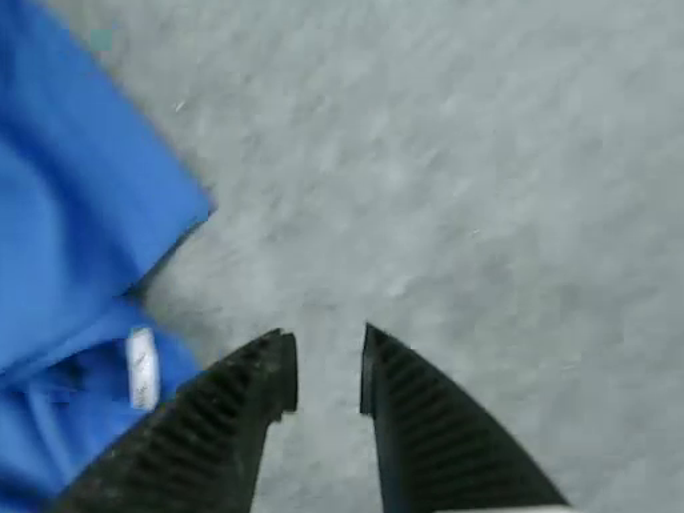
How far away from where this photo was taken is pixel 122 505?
3.28 inches

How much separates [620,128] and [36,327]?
22.6 cm

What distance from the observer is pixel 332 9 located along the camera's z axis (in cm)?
21.5

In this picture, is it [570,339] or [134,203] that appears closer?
[134,203]

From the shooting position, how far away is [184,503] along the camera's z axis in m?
0.086

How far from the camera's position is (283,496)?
0.250 meters

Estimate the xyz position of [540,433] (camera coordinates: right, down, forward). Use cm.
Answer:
(8.5, 7.6, 26.2)

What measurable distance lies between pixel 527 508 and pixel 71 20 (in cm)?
20.3

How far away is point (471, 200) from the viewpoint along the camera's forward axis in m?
0.235

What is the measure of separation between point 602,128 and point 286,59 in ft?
0.408

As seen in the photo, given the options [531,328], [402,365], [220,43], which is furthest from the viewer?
[531,328]

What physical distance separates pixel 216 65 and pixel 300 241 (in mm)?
69

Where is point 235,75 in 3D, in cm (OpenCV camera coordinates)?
(-3.8, -6.4, 21.4)

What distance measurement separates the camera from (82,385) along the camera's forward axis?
0.740 feet

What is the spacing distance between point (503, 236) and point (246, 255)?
0.331 feet

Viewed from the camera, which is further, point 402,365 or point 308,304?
point 308,304

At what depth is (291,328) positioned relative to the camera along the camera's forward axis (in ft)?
0.765

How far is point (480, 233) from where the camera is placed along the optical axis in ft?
0.781

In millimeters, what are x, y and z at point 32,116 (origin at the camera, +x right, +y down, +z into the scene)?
(-106, -48, 207)

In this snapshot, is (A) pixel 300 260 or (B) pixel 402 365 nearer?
(B) pixel 402 365

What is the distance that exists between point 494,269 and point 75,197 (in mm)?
159

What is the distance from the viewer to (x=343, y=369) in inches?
9.46

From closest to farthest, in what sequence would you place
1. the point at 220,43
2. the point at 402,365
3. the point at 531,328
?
the point at 402,365, the point at 220,43, the point at 531,328
